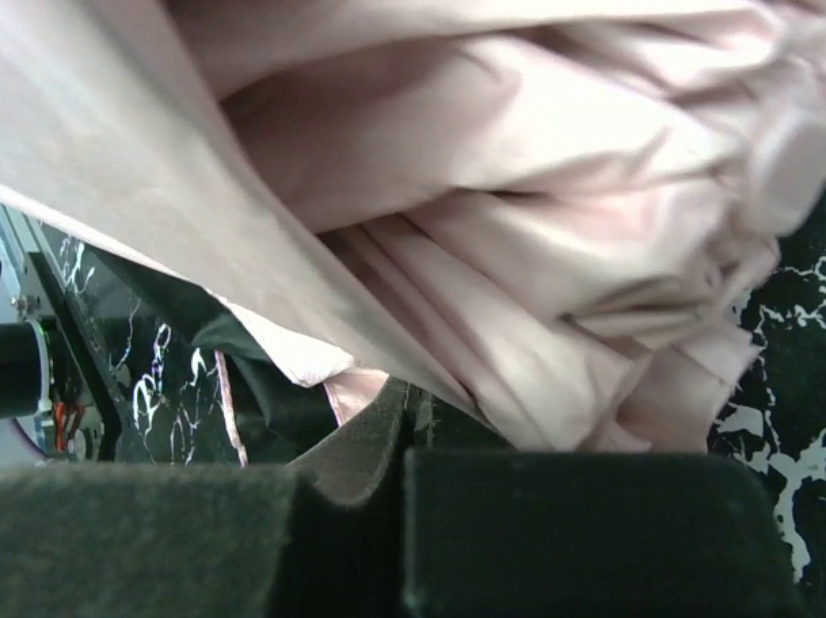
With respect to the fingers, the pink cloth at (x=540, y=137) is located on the right.
